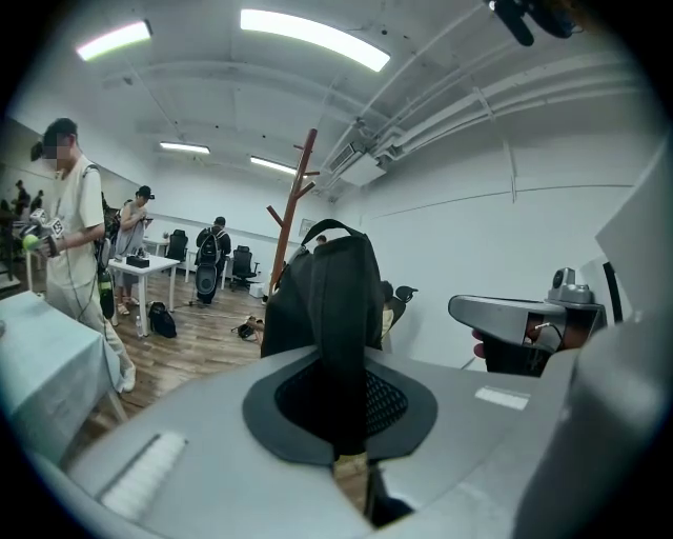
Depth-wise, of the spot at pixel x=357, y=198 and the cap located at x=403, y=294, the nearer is the cap located at x=403, y=294.
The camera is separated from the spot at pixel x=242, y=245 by 13.1 ft.
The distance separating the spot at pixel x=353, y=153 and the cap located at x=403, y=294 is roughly 7.1 ft.
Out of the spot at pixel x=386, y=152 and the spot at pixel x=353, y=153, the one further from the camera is the spot at pixel x=353, y=153.
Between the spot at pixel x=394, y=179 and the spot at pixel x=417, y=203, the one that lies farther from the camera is the spot at pixel x=394, y=179.
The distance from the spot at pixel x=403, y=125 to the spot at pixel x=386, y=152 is 2.0 ft.
